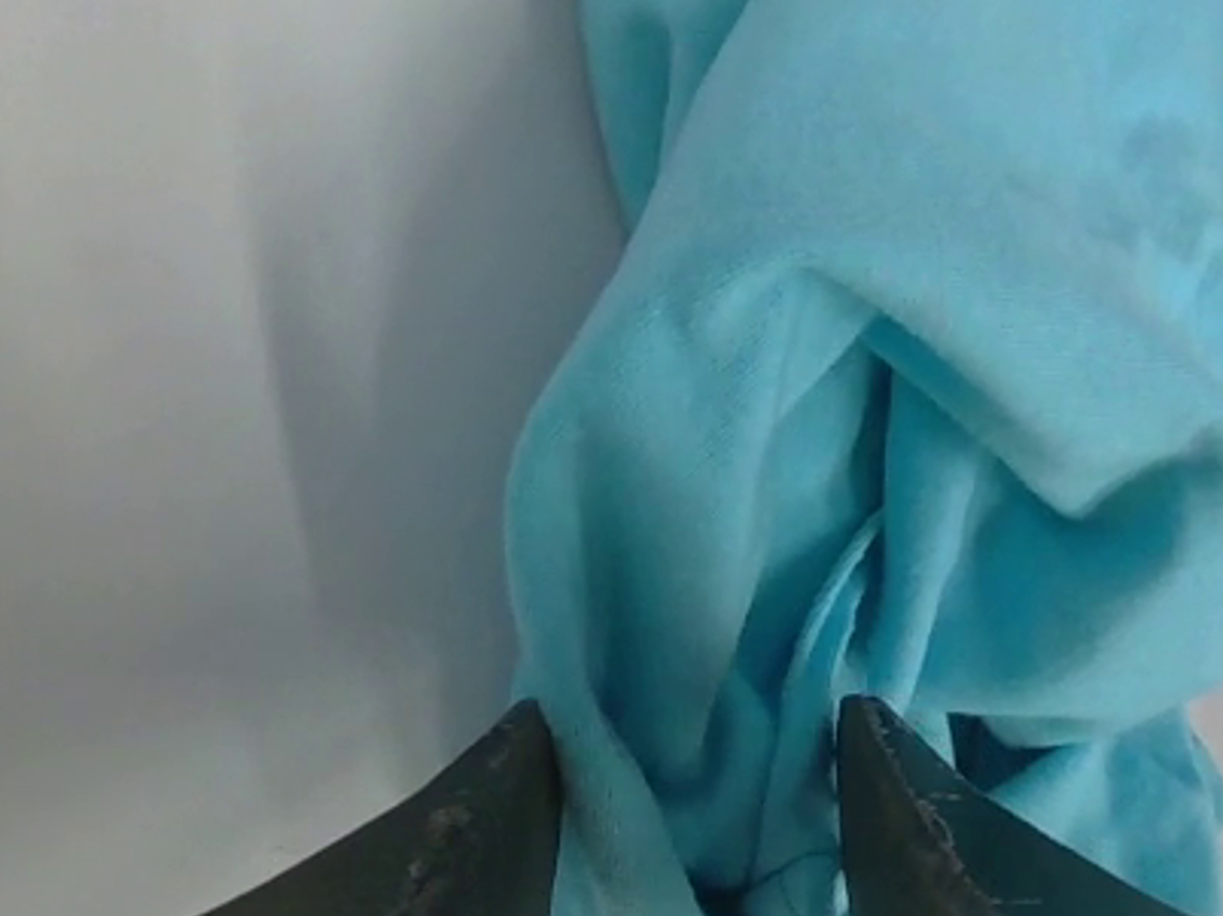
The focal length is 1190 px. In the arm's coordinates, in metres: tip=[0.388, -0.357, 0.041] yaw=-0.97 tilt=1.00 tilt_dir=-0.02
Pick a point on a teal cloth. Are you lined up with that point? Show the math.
Teal cloth: pixel (1051, 174)
Where the gripper would land, going straight down: (692, 729)
Offset right in the picture ≈ 0.044 m
Offset up in the picture ≈ 0.070 m
Picture right, in the arm's axes = (cos(yaw), sin(yaw)) = (cos(-0.97), sin(-0.97)) = (0.565, -0.825)
Picture up, in the arm's axes = (-sin(yaw), cos(yaw)) = (0.825, 0.565)
Move = offset right × picture right + offset up × picture up = 0.044 × (0.565, -0.825) + 0.070 × (0.825, 0.565) = (0.083, 0.003) m
Goal = tip + move = (0.388, -0.357) + (0.083, 0.003) = (0.471, -0.354) m
Length of the move = √(0.083² + 0.003²) = 0.083 m
Lined up (within 0.02 m)? 0.083 ≥ 0.02, so no
